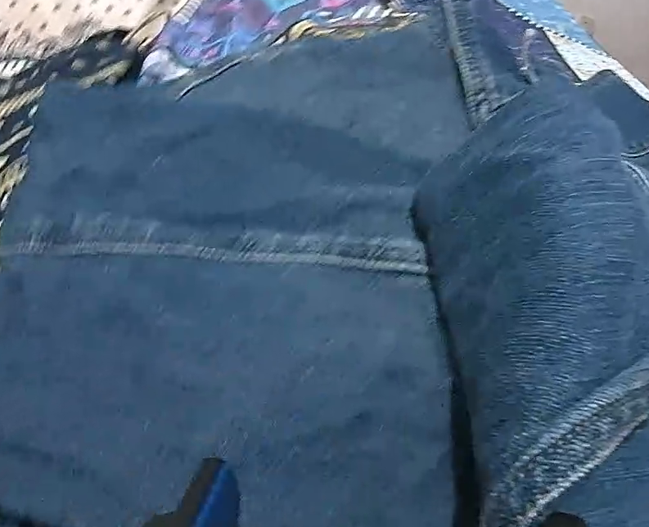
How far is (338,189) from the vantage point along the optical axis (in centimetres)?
20.4

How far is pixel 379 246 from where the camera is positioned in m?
0.185

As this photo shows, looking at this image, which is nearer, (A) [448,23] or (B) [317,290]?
(B) [317,290]

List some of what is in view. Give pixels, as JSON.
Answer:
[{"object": "folded sleeve", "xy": [573, 322]}]

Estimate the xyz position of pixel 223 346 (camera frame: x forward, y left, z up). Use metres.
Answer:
(0.154, 0.032, -0.026)

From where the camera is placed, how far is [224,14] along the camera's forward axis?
40.2cm

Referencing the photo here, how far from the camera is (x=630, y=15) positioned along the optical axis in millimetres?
1330

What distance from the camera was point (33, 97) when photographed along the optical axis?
298 millimetres

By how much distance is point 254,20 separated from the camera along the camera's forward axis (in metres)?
0.390

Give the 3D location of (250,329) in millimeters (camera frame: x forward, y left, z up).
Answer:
(159, 24, -21)

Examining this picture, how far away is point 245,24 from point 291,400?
0.349m

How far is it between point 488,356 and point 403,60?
0.600 ft

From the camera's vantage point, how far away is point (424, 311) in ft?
0.546

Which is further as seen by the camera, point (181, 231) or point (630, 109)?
point (630, 109)

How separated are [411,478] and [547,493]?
0.156 ft

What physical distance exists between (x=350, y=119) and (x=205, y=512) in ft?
0.622

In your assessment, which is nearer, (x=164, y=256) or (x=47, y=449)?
(x=47, y=449)

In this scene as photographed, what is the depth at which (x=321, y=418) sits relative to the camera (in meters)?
0.140
